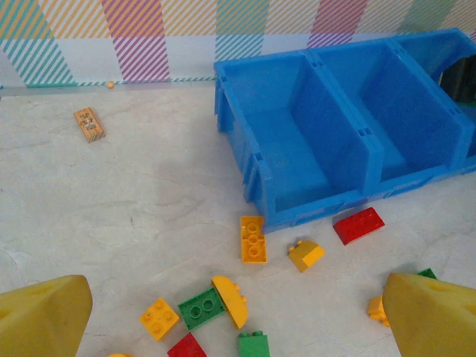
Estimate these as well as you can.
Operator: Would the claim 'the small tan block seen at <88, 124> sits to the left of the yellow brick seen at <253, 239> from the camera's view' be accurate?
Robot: Yes
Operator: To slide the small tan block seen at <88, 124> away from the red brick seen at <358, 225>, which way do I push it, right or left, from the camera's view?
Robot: Left
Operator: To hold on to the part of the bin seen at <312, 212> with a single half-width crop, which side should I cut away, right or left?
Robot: Left
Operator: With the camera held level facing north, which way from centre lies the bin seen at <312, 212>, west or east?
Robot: East
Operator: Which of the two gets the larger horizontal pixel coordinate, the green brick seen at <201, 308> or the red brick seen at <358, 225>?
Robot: The red brick
